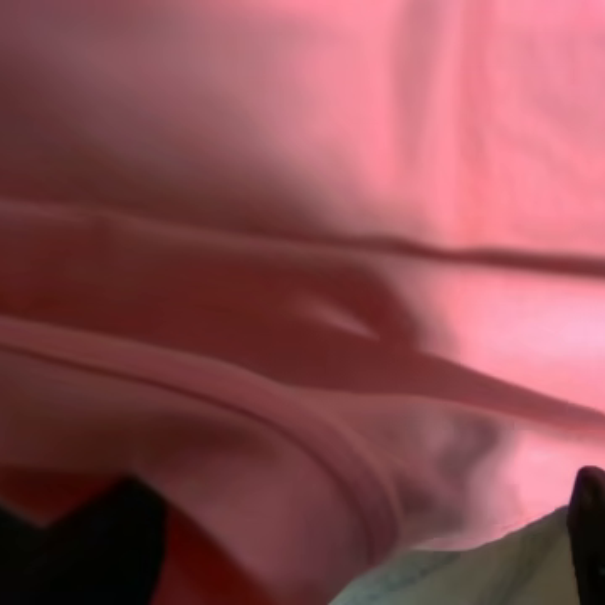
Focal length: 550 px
How far forward must the end effector still travel before its fingertips draw even with the pink cloth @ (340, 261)? Measure in centimetres. A rough figure will do. Digits only.
=> 4
What is the two-direction offset between the gripper axis and the pink cloth? Measure in centimetres. A rough figure will do.
=> 0 left; 3 up
